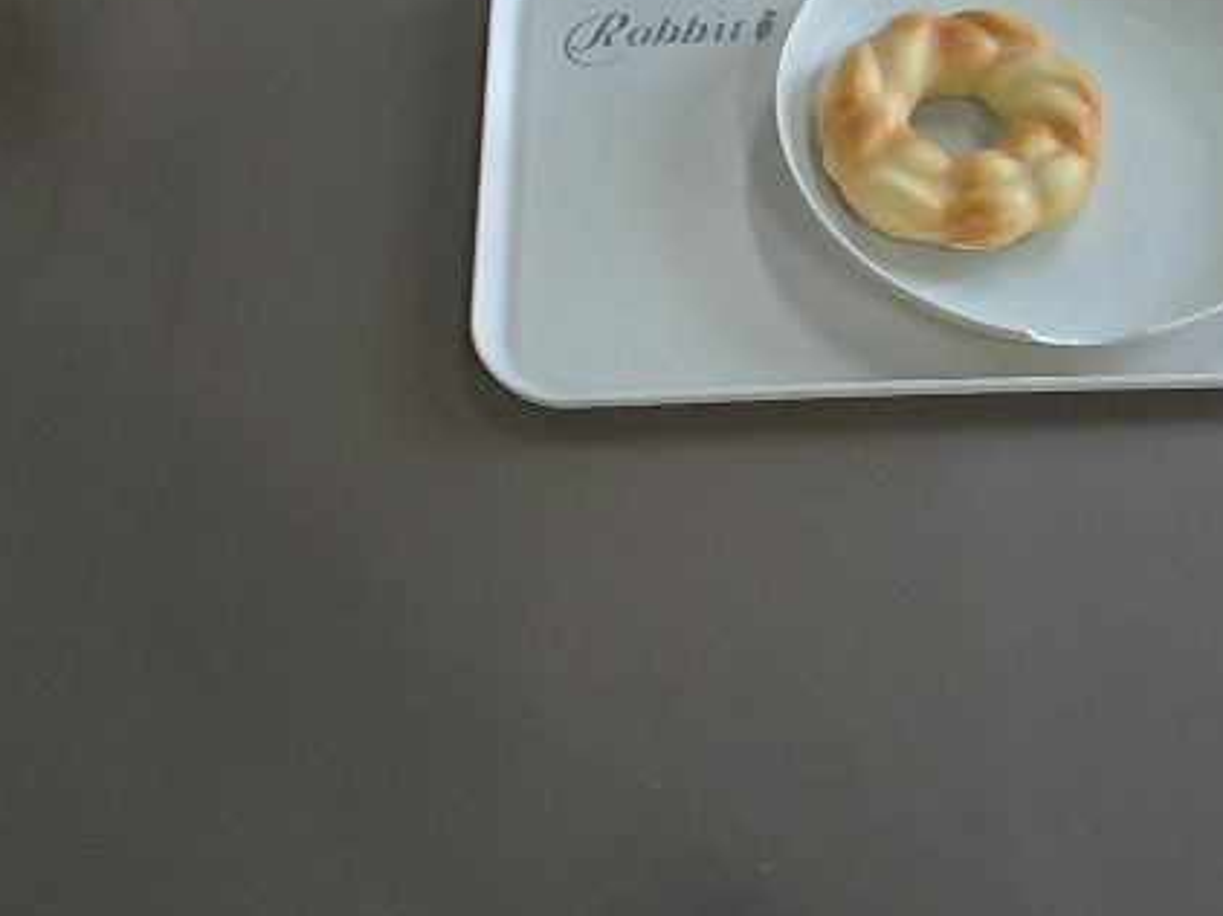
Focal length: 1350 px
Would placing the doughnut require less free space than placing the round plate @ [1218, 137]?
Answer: Yes
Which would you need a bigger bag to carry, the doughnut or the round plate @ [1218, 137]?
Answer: The round plate
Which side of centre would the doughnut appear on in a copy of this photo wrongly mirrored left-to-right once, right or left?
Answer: Left
